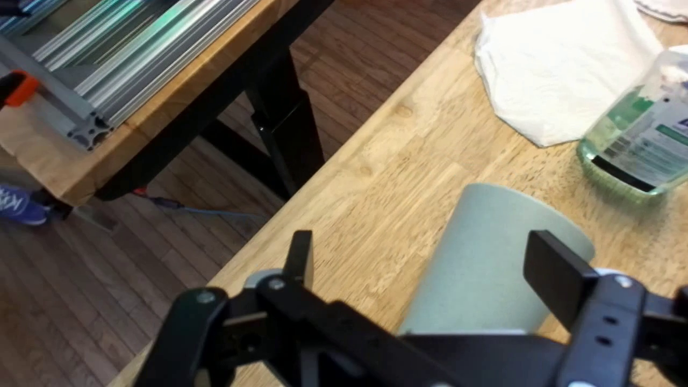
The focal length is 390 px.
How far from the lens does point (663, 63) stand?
24.1cm

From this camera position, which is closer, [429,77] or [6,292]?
[429,77]

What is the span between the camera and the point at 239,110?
140.6cm

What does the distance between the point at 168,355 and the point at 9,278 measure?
1.654 meters

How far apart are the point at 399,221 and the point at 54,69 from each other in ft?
1.257

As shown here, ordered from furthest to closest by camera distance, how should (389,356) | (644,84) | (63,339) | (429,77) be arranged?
1. (63,339)
2. (429,77)
3. (644,84)
4. (389,356)

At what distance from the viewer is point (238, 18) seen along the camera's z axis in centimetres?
44.8

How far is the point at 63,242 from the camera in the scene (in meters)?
1.343

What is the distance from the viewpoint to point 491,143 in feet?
1.086

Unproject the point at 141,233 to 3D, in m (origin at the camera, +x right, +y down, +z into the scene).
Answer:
(-0.692, 0.123, 1.330)

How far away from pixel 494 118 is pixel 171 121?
345 millimetres

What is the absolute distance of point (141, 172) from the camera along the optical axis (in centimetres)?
45.8

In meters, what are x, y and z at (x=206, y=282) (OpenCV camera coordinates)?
(-0.452, 0.277, 1.265)

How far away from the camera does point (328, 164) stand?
33.5 centimetres

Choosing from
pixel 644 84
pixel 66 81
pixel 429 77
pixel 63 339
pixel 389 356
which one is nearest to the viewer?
pixel 389 356

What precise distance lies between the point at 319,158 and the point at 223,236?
57.5cm

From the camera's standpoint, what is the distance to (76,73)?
0.400 meters

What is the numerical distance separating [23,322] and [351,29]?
1.532 metres

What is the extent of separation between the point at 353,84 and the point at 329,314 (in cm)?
147.6

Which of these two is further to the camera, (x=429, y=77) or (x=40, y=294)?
(x=40, y=294)

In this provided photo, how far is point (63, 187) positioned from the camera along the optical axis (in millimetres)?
393

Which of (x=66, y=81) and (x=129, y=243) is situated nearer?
(x=66, y=81)

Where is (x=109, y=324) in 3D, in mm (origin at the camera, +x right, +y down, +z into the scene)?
(-745, 401, 1238)
